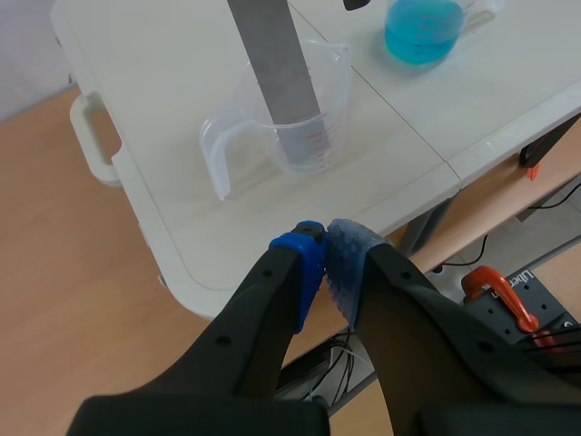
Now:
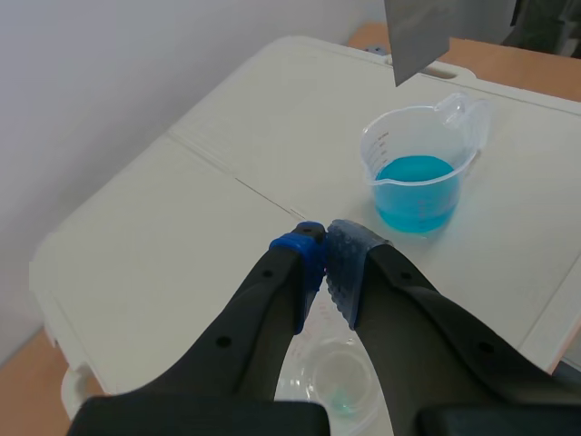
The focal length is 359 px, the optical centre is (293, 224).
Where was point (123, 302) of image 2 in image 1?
[138, 56]
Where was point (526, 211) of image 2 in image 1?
[508, 69]
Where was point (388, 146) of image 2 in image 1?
out of view
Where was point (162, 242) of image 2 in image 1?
[184, 18]
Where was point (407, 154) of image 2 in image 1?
out of view
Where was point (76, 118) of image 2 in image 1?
out of view
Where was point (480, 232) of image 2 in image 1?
[462, 75]
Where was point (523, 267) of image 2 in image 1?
[484, 107]
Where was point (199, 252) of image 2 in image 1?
[216, 33]
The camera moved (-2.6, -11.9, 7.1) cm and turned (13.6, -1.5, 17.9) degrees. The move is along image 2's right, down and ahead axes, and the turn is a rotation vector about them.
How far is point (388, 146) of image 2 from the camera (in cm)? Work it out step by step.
Match in image 1: out of view, so can't triangulate
Depth by eye ≈ 33.9 cm
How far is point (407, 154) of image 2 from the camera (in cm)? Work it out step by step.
Match in image 1: out of view, so can't triangulate
Depth by eye ≈ 34.9 cm
